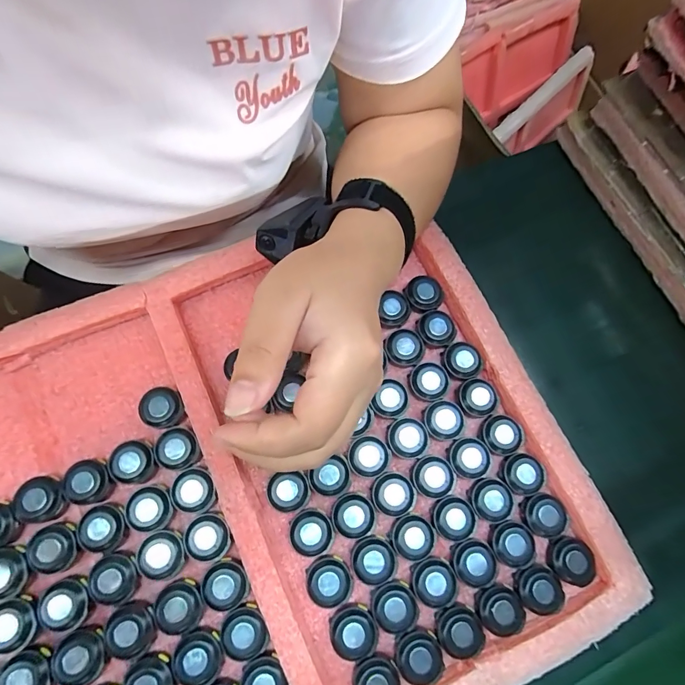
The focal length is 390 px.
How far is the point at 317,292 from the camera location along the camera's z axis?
169mm

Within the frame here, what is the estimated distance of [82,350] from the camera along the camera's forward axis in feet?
0.961

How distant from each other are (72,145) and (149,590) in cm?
26.8

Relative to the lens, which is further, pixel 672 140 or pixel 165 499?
pixel 672 140

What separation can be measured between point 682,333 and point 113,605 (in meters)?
0.501

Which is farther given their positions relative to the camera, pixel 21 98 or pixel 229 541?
pixel 229 541

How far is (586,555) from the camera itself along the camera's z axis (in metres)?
0.261

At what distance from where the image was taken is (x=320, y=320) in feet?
0.536

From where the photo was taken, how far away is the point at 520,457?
27.8 centimetres

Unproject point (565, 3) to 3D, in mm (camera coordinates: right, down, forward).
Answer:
(413, -624, 730)

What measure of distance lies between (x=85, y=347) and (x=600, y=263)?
1.576ft

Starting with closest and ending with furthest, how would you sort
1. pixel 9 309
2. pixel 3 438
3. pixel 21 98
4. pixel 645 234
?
pixel 21 98 → pixel 3 438 → pixel 645 234 → pixel 9 309

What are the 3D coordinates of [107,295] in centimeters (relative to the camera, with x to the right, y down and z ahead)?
(-17.5, -3.5, 29.0)

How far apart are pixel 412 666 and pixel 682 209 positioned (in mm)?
395

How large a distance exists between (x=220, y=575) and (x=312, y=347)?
0.590ft

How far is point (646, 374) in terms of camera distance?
385mm

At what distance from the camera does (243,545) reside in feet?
0.821

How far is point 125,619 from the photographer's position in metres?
0.235

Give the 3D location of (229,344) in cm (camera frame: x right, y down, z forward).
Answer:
(-8.7, 0.2, 30.0)

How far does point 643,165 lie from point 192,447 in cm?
42.8

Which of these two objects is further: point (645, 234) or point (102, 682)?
point (645, 234)

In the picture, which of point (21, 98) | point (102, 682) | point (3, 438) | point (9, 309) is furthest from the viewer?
point (9, 309)

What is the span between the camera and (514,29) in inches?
27.23
